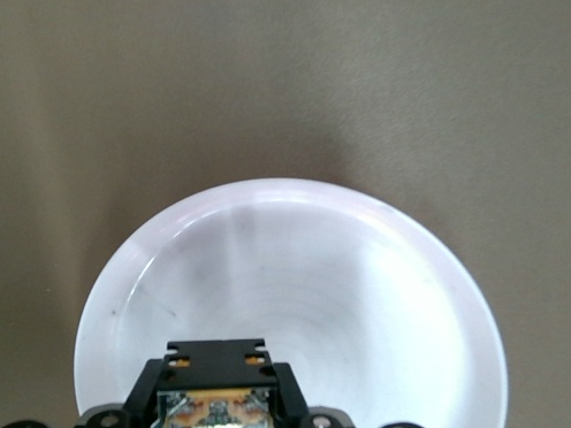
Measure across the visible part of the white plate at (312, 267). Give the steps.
Real size ≈ 17.2 cm
Edges: (97, 281), (501, 344)
Size in the image = √((501 − 97)² + (344 − 281)²) = 409 px
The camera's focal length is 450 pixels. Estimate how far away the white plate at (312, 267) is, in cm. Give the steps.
Depth = focal length × real size ÷ size in the image = 450 × 17.2 ÷ 409 = 18.9 cm
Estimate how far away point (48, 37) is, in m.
0.20
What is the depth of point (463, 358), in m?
0.19
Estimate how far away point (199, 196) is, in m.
0.18
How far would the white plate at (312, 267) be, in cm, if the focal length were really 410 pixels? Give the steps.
Depth = focal length × real size ÷ size in the image = 410 × 17.2 ÷ 409 = 17.2 cm
